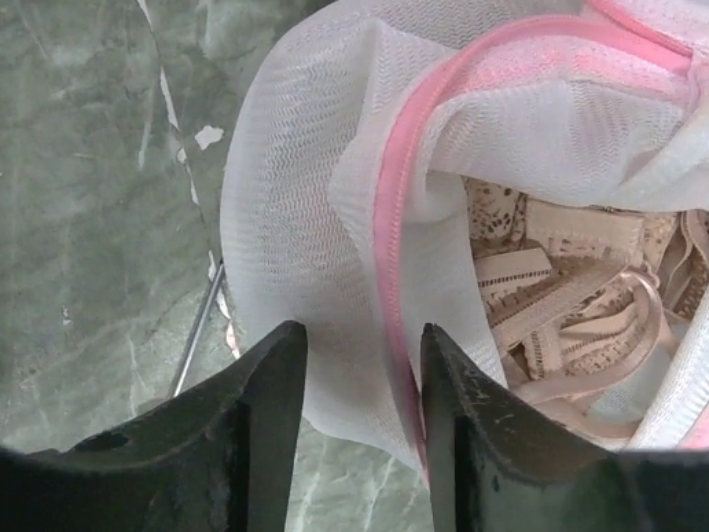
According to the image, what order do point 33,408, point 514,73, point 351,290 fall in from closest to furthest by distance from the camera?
point 514,73, point 351,290, point 33,408

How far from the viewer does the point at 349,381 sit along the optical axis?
160mm

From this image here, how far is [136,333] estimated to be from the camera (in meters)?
0.204

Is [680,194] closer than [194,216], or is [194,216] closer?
[680,194]

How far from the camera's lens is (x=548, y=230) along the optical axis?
18.1 cm

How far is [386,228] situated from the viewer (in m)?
0.131

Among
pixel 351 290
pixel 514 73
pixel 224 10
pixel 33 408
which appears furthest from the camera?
pixel 33 408

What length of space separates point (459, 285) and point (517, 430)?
0.267 feet

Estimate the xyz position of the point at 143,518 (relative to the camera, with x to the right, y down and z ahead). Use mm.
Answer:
(-18, 22, 52)

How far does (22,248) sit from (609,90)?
17.3cm

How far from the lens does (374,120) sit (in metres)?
0.133

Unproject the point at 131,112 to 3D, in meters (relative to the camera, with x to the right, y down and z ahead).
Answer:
(-0.067, -0.046, 0.181)

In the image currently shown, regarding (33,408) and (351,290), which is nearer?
(351,290)

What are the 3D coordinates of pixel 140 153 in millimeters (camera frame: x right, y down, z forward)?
(-65, -35, 185)

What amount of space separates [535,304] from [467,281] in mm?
35

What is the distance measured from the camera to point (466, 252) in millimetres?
160

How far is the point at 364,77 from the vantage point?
140mm

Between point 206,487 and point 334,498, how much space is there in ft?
0.612

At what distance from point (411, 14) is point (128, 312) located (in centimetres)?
13.1

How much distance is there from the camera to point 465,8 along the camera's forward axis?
14.3 cm

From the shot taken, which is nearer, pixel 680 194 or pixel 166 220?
pixel 680 194

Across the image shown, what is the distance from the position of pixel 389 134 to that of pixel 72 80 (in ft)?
0.345

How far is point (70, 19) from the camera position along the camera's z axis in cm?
17.0
